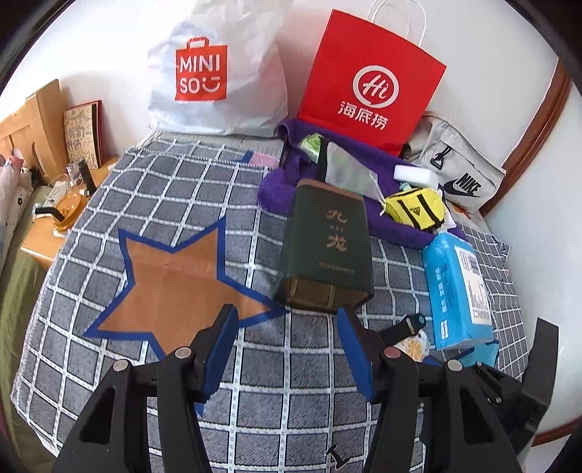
Q: Is the distance from the camera to the purple cloth at (276, 189) smaller than the distance from the camera to the dark green box at (327, 251)? Answer yes or no.
A: No.
Q: Looking at this photo, is the spot at pixel (312, 407) farther from the camera than the brown star at (174, 280)? Answer yes or no.
A: No.
Q: What distance is the spot at pixel (321, 210) from the camera at? (in cm)
A: The depth is 20.8 centimetres.
Q: I'm wondering how far the spot at pixel (239, 153) is from the brown star at (174, 280). (in cm)
A: roughly 22.5 centimetres
Q: Give me the depth of the spot at pixel (171, 336). (in cm)
A: Its depth is about 16.8 centimetres.
Q: Judging from the image, how far is the purple cloth at (276, 189) from the dark green box at (327, 251)? (in cm)
A: I get 11.0 centimetres.
Q: What's the 3D distance the spot at pixel (448, 225) to the spot at pixel (277, 318)? (in cm)
A: 33.0 centimetres or so.
